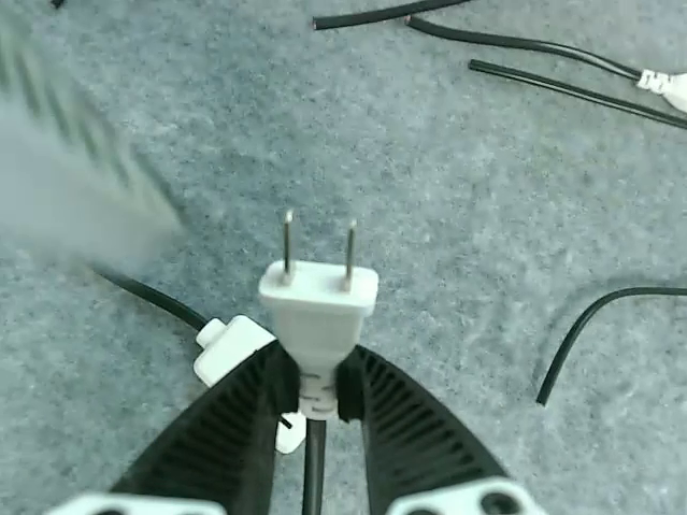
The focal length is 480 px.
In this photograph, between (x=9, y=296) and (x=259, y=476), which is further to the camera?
(x=9, y=296)

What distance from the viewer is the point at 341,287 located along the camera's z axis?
10.0 cm

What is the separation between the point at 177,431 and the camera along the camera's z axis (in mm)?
90

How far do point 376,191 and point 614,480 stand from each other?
0.155 meters

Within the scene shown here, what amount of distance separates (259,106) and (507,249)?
131 mm

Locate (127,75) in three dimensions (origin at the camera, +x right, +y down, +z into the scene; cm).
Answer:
(-9.7, -8.2, 22.2)

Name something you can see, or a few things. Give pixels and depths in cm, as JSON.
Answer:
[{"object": "outlet socket", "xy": [227, 345], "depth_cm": 17.9}, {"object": "plug", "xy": [318, 300], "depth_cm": 9.8}]

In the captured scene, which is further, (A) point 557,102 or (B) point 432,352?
(A) point 557,102

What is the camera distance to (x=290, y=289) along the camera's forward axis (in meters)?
0.100

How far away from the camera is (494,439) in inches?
7.65

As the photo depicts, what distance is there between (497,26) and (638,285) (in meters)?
0.147

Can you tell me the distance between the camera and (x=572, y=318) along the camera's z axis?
0.211 m

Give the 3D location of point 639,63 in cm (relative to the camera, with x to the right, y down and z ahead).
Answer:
(15.7, -10.3, 25.5)

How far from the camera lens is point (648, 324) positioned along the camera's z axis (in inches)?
8.45

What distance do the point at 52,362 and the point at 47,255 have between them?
0.142 ft

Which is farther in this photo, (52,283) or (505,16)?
(505,16)

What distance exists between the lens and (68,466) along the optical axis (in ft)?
0.588

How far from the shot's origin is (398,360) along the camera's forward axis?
199mm
